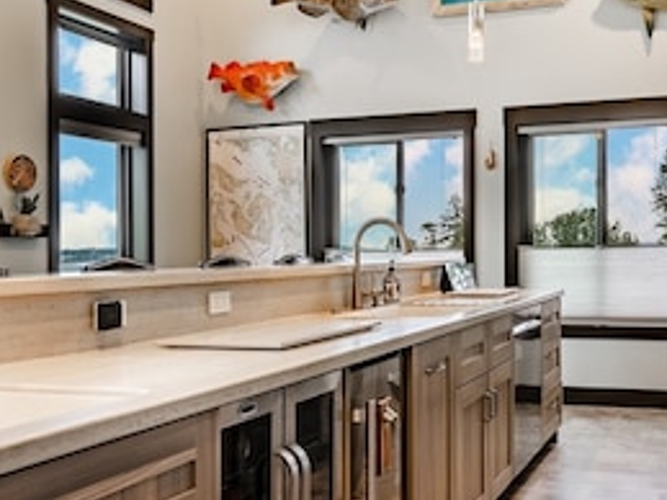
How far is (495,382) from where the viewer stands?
136 inches

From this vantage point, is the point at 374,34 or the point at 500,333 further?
the point at 374,34

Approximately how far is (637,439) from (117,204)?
4.49 m

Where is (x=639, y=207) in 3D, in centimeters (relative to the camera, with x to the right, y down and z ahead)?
(240, -33, 616)

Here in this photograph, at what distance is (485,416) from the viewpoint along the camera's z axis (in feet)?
10.9

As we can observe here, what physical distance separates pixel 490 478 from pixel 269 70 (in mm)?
4711

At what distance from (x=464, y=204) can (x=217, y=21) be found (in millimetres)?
2884

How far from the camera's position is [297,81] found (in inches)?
288

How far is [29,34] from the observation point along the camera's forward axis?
5.93 m

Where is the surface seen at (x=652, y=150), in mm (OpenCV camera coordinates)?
(2470, -766, 6088)

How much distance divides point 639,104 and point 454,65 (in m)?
1.54

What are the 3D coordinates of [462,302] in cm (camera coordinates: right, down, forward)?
(65, 26, 404)

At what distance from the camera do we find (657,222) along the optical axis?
6090mm

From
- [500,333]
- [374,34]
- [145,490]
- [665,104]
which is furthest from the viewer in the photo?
[374,34]

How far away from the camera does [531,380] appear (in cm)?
417

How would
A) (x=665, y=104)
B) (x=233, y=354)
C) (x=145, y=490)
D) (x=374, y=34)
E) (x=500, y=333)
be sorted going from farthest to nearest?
(x=374, y=34), (x=665, y=104), (x=500, y=333), (x=233, y=354), (x=145, y=490)

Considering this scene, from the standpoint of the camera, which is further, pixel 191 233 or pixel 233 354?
pixel 191 233

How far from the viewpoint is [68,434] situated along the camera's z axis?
1242 millimetres

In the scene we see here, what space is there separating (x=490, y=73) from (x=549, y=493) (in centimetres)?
375

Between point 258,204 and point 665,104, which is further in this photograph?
point 258,204

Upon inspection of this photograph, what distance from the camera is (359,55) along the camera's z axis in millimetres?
7081

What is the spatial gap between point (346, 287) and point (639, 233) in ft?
10.9

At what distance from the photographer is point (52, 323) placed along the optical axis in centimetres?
221
